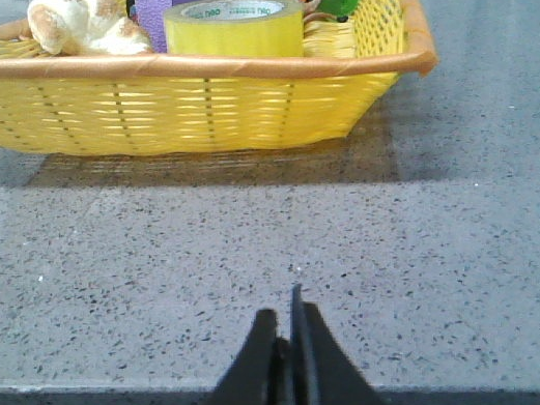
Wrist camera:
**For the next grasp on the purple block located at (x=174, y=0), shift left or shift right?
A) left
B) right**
A)

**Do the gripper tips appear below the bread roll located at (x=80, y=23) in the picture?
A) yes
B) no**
A)

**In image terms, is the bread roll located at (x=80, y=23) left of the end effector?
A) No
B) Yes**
B)

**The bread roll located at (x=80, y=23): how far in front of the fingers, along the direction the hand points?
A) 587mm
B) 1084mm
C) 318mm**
C)

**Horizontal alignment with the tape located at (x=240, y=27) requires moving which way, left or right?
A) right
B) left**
B)

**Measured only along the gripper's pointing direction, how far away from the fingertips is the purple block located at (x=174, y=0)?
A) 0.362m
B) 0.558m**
A)

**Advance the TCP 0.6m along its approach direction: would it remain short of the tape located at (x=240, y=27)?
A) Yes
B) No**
B)

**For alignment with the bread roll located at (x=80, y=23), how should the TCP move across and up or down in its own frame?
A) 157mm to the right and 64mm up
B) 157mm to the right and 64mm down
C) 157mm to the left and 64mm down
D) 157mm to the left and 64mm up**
D)

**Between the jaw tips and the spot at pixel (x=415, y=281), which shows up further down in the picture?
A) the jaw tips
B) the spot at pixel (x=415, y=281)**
A)

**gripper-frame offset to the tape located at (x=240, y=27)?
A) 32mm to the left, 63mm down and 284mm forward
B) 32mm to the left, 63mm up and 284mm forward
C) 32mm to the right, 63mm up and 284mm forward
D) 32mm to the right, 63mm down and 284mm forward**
B)

